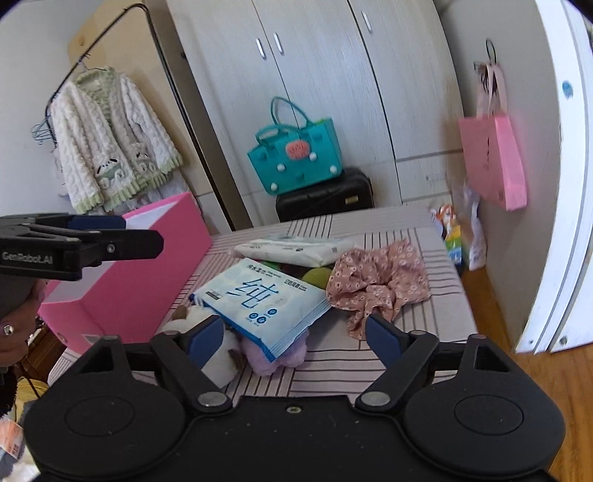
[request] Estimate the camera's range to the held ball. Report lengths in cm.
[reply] I can't see the held ball here.
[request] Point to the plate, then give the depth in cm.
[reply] This photo doesn't show any plate.
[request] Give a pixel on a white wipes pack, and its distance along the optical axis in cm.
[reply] (296, 250), 30.0cm
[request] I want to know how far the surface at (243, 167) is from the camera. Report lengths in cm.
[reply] 111.7cm
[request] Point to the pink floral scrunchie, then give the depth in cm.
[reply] (378, 284), 25.3cm
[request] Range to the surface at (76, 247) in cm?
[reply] 11.3cm
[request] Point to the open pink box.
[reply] (148, 278)
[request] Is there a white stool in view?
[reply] no
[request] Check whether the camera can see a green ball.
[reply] yes
